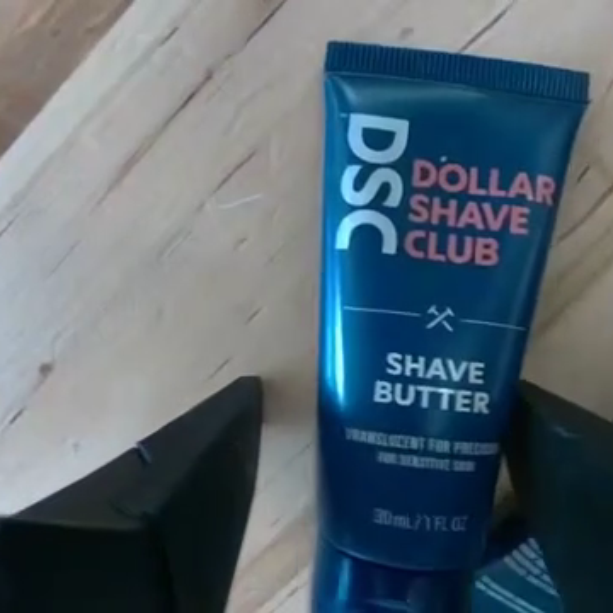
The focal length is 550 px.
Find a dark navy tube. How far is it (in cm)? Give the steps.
Location: (452, 126)
Edges: (320, 326), (527, 331)
Size in pixels = √((527 - 320)² + (331 - 326)²) = 207 px
Actual size ≈ 3.2 cm
Distance from the camera = focal length × actual size / size in pixels = 550 × 3.2 / 207 = 8.5 cm
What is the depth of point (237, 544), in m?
0.087
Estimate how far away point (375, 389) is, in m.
0.083
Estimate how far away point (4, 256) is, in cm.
9.7
